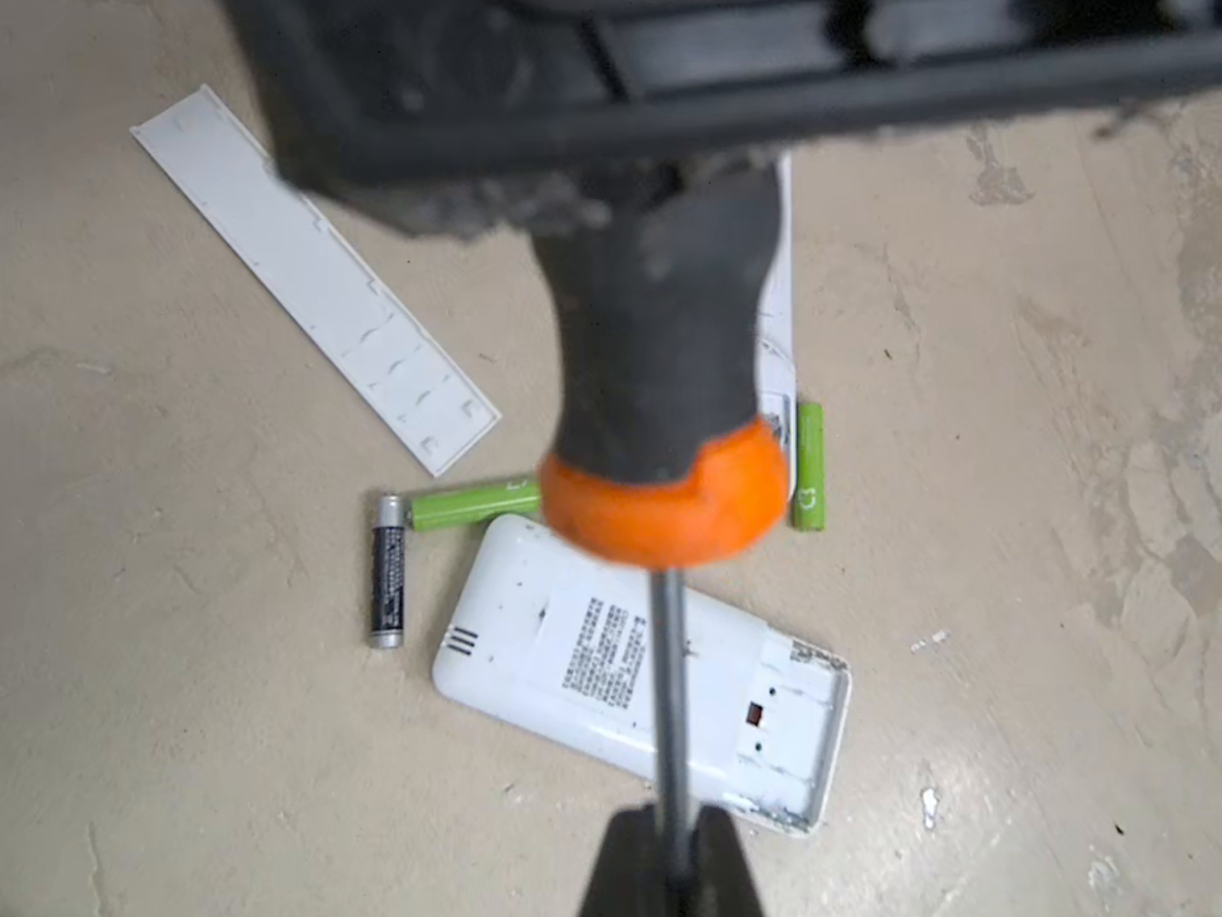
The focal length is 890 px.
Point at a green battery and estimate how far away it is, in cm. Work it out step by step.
Location: (811, 414)
Opposite edges: (807, 401), (807, 530)
Size in the image = 530 - 401 = 129 px
Physical size ≈ 4.3 cm
Depth = focal length · physical size / size in the image = 890 · 4.3 / 129 = 29.7 cm
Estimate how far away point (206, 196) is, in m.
0.296
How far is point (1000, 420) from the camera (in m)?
0.352
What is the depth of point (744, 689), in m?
0.272
